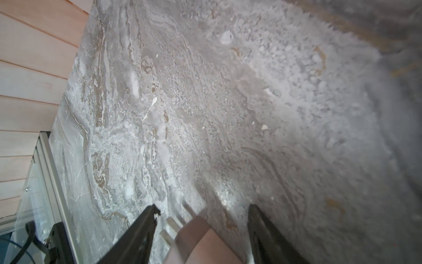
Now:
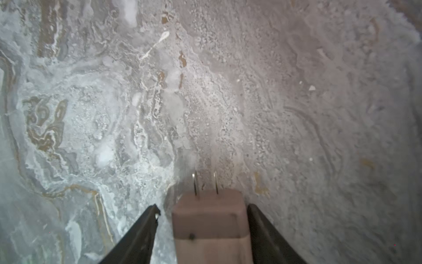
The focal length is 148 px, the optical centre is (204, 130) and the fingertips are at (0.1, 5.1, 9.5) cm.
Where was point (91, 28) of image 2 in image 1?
[117, 104]
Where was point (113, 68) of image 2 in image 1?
[129, 129]
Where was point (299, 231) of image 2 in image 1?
out of view
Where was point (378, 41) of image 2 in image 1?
[326, 68]
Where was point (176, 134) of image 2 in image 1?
[166, 175]
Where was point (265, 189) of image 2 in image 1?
[234, 226]
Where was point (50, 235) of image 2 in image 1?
[106, 246]
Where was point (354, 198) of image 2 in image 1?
[325, 244]
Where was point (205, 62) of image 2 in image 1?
[180, 116]
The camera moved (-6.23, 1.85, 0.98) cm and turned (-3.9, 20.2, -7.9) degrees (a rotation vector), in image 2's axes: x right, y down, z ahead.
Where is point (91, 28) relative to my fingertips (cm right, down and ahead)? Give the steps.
Same point in image 1: (117, 104)
Lens distortion: small
Without the rotation = (117, 104) rotated by (3.9, -20.2, 7.9) degrees = (28, 61)
Disparity in x = 28 - 91 = -63 px
Pixels from centre = 28 - 204 = -176 px
Depth = (focal length × move right - pixels from centre × move ahead) / disparity = (148 × (-6.23) - (-176) × 0.98) / (-63) = (-922.04 - (-172.48)) / (-63) = -749.56 / (-63) = 11.9 cm
Right of the camera ≈ -9.1 cm
Down from the camera ≈ -7.7 cm
From the fingertips = (right, down, depth) - fingertips = (-9.1, -7.7, 11.9) - (0.1, 5.1, 9.5) = (-9.2, -12.8, 2.4) cm
Between the fingers? no
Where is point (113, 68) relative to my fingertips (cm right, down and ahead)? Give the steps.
Same point in image 1: (129, 129)
Lens distortion: small
Without the rotation = (129, 129) rotated by (3.9, -20.2, 7.9) degrees = (46, 99)
Disparity in x = 46 - 113 = -67 px
Pixels from centre = 46 - 204 = -158 px
Depth = (focal length × move right - pixels from centre × move ahead) / disparity = (148 × (-6.23) - (-158) × 0.98) / (-67) = (-922.04 - (-154.84)) / (-67) = -767.2 / (-67) = 11.5 cm
Right of the camera ≈ -7.2 cm
Down from the camera ≈ -4.4 cm
From the fingertips = (right, down, depth) - fingertips = (-7.2, -4.4, 11.5) - (0.1, 5.1, 9.5) = (-7.3, -9.5, 2.0) cm
Between the fingers? no
